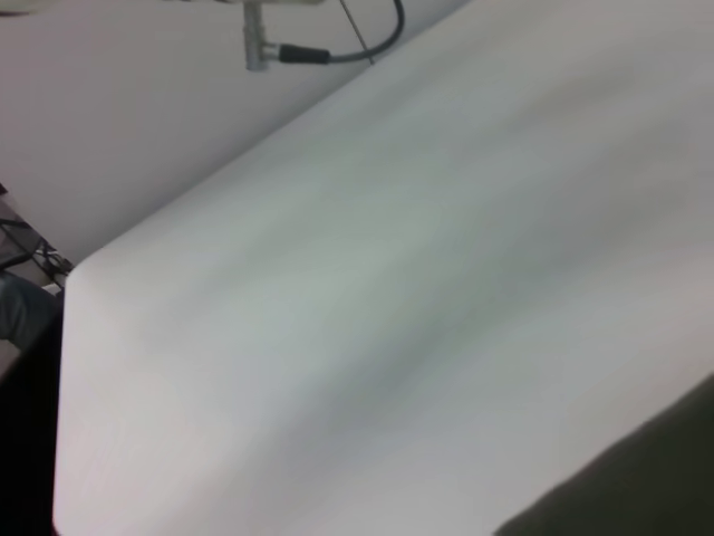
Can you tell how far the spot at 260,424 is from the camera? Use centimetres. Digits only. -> 33.9
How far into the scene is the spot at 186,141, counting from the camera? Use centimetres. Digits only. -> 74.4
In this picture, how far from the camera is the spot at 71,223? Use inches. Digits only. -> 28.9
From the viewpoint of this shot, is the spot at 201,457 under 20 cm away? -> No
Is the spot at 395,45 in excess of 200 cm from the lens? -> No
